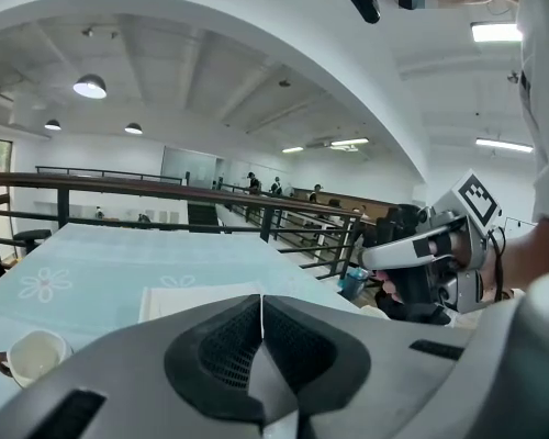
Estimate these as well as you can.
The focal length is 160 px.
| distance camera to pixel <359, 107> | 59.0 inches |
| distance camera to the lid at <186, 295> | 10.8 inches |
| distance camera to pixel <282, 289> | 20.2 inches |
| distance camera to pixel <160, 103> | 160.4 inches |
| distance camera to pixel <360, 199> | 198.8 inches |
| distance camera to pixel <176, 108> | 174.8 inches |
